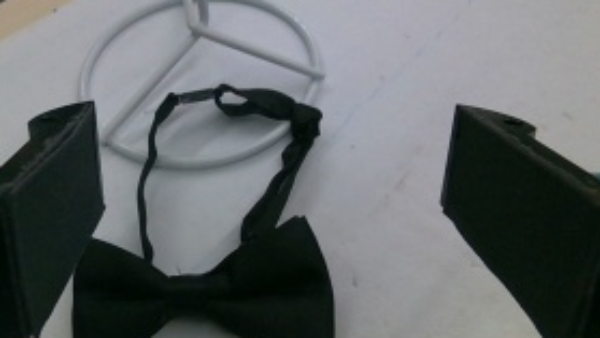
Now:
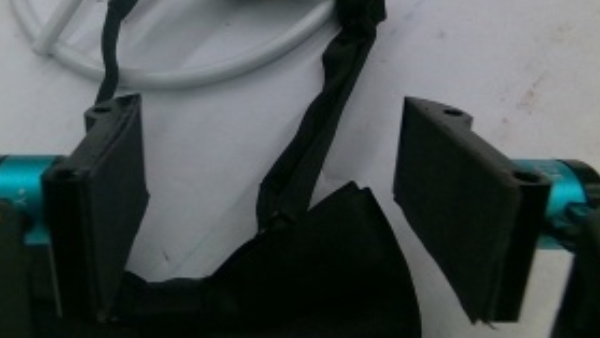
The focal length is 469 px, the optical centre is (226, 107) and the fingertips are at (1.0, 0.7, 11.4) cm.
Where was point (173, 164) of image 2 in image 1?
[186, 215]
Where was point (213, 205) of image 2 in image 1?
[211, 241]
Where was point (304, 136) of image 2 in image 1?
[269, 194]
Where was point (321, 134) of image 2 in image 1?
[279, 192]
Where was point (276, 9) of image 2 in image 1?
[255, 126]
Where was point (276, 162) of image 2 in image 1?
[251, 209]
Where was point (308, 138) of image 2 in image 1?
[271, 195]
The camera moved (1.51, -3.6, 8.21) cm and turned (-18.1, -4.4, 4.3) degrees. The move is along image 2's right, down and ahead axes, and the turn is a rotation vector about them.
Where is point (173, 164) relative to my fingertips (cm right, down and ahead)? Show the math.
In image 1: (186, 215)
Lens distortion: small
With the camera's turn undone = (186, 215) rotated by (18.1, 4.4, -4.3) degrees = (225, 66)
Disparity in y = 66 - 164 = -98 px
Pixels from centre = 66 - 107 = -41 px
Depth = (focal length · move down - pixels from centre · move ahead) / disparity = (469 · (-3.6) - (-41) · 8.21) / (-98) = (-1688.4 - (-336.61)) / (-98) = -1351.79 / (-98) = 13.8 cm
Right of the camera = (x - centre x) · depth / focal length = (173 - 226) · 13.8 / 469 = -1.6 cm
Down from the camera = (y - centre y) · depth / focal length = (164 - 107) · 13.8 / 469 = 1.7 cm
From the fingertips = (right, down, depth) - fingertips = (-1.6, 1.7, 13.8) - (1.0, 0.7, 11.4) = (-2.6, 1.0, 2.4) cm
Would the fingertips close on that exact spot? no
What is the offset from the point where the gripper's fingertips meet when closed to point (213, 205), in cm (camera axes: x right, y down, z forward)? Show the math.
In image 1: (211, 241)
Lens distortion: small
With the camera's turn undone = (211, 241) rotated by (18.1, 4.4, -4.3) degrees = (251, 89)
Disparity in y = 89 - 205 = -116 px
Pixels from centre = 89 - 107 = -18 px
Depth = (focal length · move down - pixels from centre · move ahead) / disparity = (469 · (-3.6) - (-18) · 8.21) / (-116) = (-1688.4 - (-147.78)) / (-116) = -1540.62 / (-116) = 13.3 cm
Right of the camera = (x - centre x) · depth / focal length = (213 - 226) · 13.3 / 469 = -0.4 cm
Down from the camera = (y - centre y) · depth / focal length = (205 - 107) · 13.3 / 469 = 2.8 cm
From the fingertips = (right, down, depth) - fingertips = (-0.4, 2.8, 13.3) - (1.0, 0.7, 11.4) = (-1.4, 2.1, 1.9) cm
Would the fingertips close on that exact spot? no
